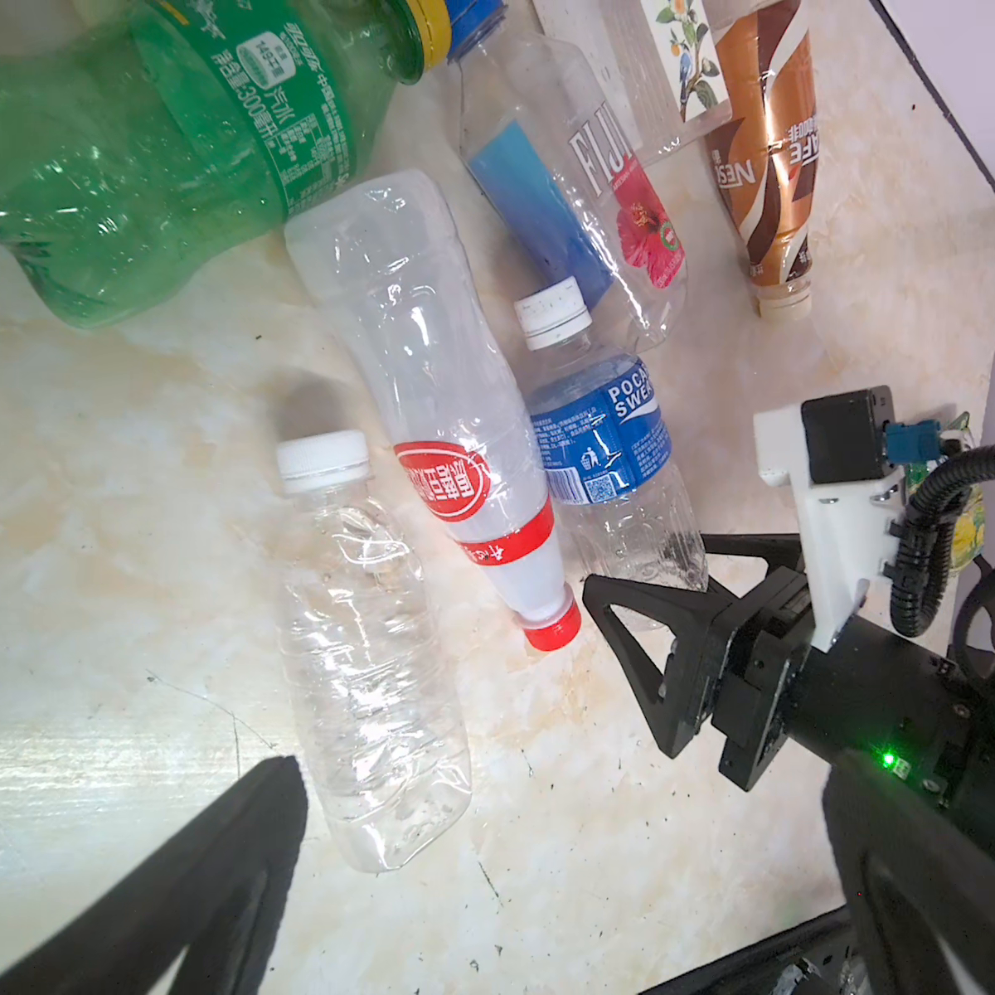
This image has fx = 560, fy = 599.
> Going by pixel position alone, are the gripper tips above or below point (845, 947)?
In the picture, the gripper tips are above point (845, 947).
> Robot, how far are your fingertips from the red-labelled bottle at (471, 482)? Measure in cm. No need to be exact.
14 centimeters from the fingertips.
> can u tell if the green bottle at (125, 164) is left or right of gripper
Left.
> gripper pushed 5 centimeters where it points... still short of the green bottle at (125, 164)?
yes
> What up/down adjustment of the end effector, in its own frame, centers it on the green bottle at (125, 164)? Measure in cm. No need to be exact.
You'd move 9 centimeters up.
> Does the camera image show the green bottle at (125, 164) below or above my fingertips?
The green bottle at (125, 164) appears above the fingertips in the camera image.
